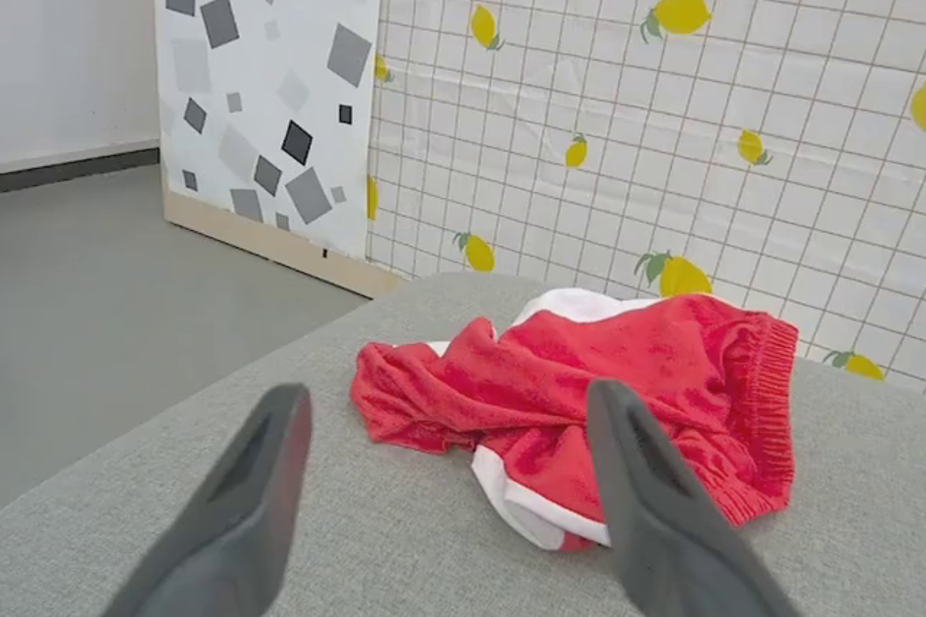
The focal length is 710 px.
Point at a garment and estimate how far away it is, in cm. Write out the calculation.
Pixel: (480, 392)
Opposite edges: (362, 412), (789, 426)
Size in the image = √((789 − 362)² + (426 − 412)²) = 427 px
True size ≈ 20.3 cm
Depth = focal length × true size ÷ size in the image = 710 × 20.3 ÷ 427 = 33.8 cm
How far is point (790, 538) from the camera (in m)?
0.311
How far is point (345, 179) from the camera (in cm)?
125.4
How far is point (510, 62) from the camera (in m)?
1.020
